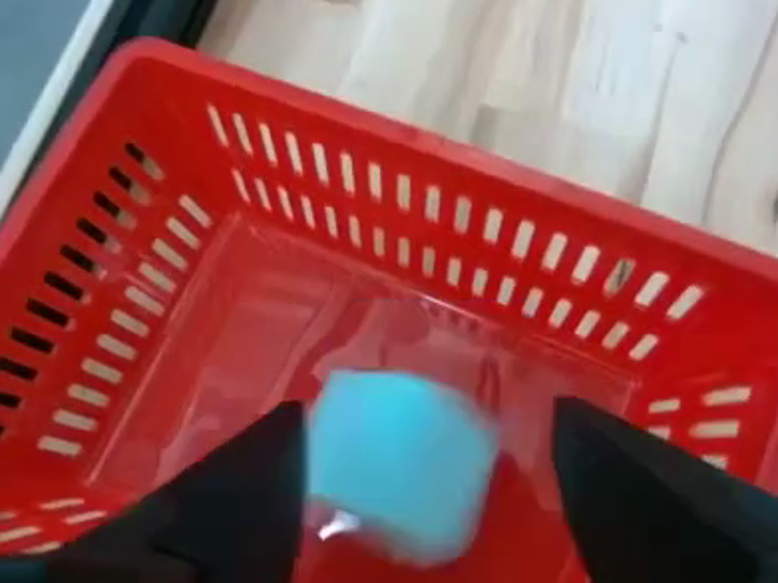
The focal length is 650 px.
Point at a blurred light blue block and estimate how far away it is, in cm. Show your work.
Pixel: (400, 458)
Edges: (369, 528), (425, 379)
Apparent size = sqrt((425 - 369)^2 + (528 - 379)^2) = 159 px
True size ≈ 3.5 cm
Distance from the camera = focal length * true size / apparent size = 650 * 3.5 / 159 = 14.3 cm
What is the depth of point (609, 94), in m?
0.19
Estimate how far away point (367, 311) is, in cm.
18.0
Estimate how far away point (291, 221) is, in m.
0.18
